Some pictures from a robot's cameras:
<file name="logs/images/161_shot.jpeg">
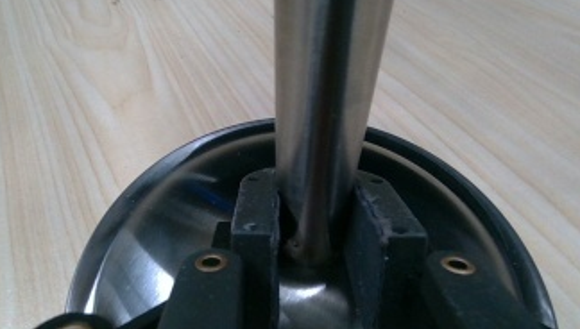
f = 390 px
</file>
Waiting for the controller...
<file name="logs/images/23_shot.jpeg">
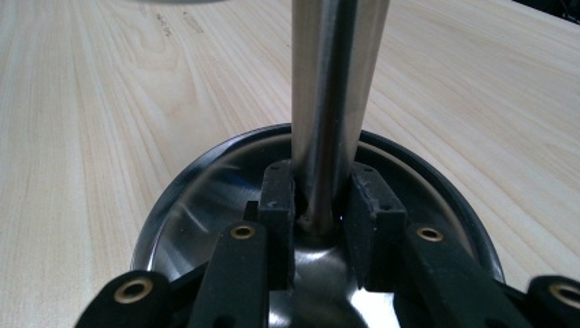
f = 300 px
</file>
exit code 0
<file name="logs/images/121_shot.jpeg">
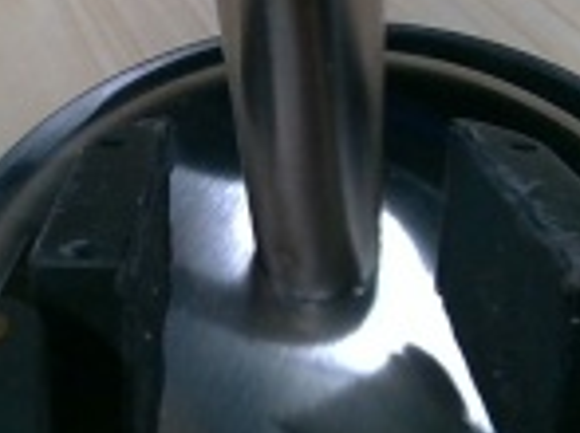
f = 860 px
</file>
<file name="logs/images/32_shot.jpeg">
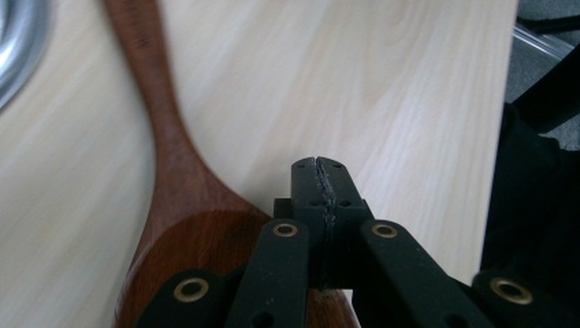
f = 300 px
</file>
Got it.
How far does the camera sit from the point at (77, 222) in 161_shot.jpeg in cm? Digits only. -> 13.7
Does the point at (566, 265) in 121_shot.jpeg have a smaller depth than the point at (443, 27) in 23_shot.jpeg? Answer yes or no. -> Yes.
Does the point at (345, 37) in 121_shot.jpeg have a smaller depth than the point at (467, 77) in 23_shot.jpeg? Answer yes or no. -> Yes.
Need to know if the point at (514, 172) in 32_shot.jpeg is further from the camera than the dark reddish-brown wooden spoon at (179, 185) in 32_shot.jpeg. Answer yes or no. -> Yes.
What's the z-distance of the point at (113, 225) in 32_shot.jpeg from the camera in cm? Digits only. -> 10.7
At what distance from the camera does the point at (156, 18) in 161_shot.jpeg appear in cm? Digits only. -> 24.2
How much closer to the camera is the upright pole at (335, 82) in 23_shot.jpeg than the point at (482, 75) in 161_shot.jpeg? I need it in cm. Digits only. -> 15.5
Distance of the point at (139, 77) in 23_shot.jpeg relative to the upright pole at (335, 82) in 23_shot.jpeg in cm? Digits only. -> 20.5
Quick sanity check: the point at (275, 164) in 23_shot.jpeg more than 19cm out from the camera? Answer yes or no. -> No.
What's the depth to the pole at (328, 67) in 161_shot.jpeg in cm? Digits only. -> 5.3
